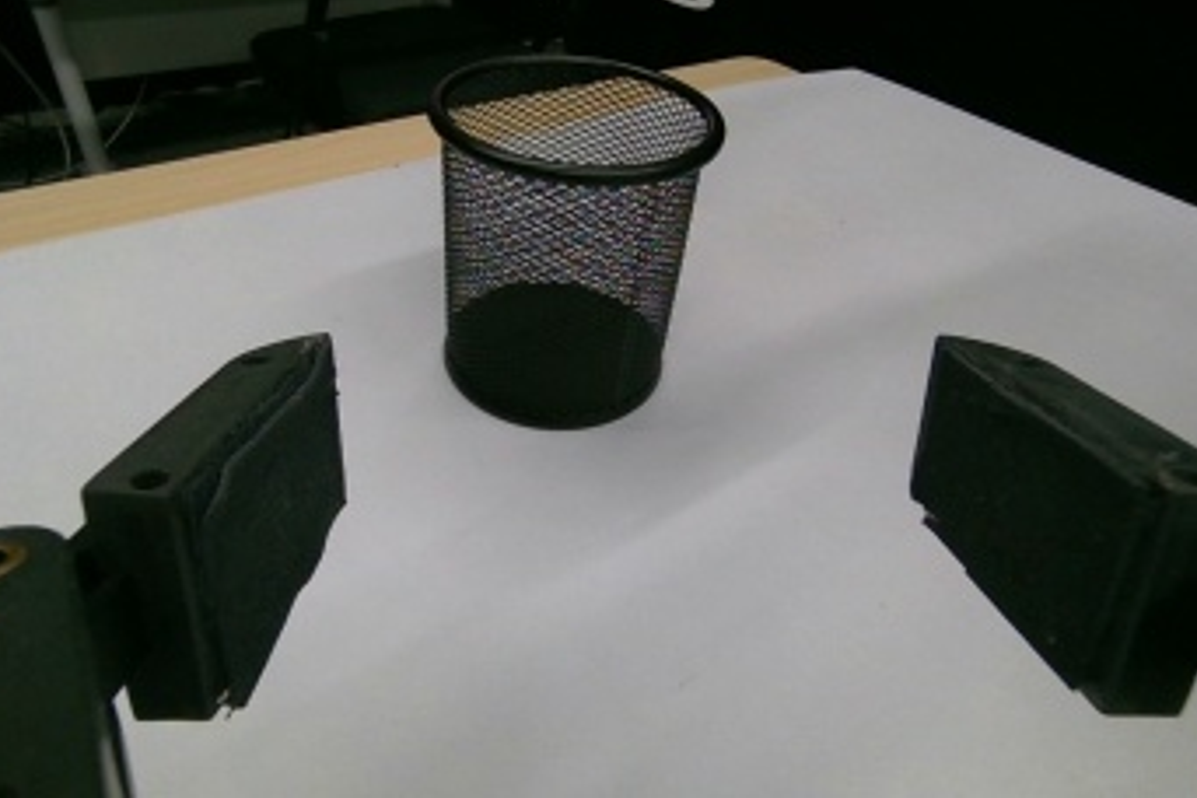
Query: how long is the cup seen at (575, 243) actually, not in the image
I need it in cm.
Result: around 12.8 centimetres
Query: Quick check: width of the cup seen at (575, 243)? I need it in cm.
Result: around 7.5 centimetres
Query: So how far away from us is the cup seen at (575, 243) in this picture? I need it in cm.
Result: around 21.8 centimetres
